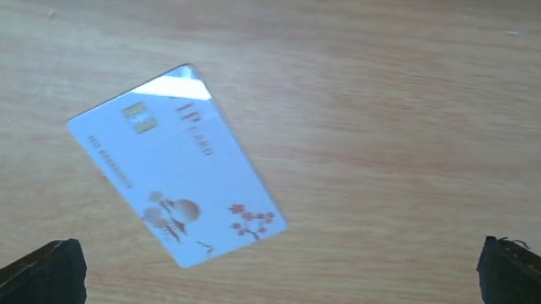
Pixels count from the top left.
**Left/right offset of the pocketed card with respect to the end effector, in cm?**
left: 4.6 centimeters

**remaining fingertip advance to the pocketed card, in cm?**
around 7.1 centimeters

